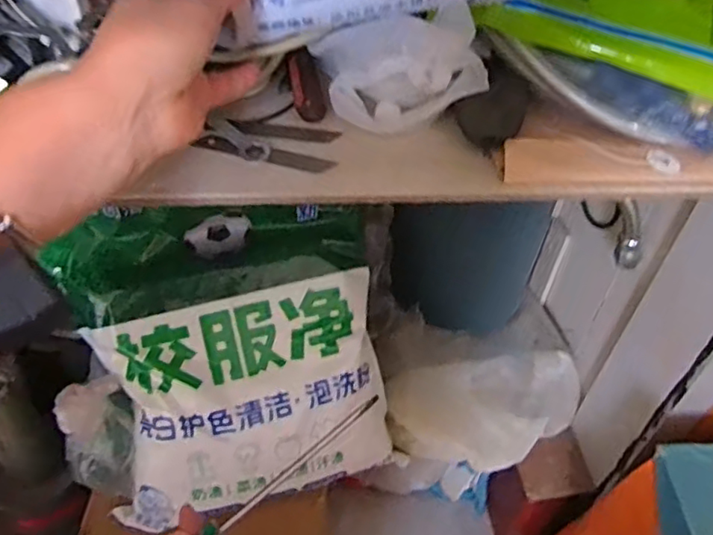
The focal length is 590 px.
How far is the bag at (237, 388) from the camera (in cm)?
66.6
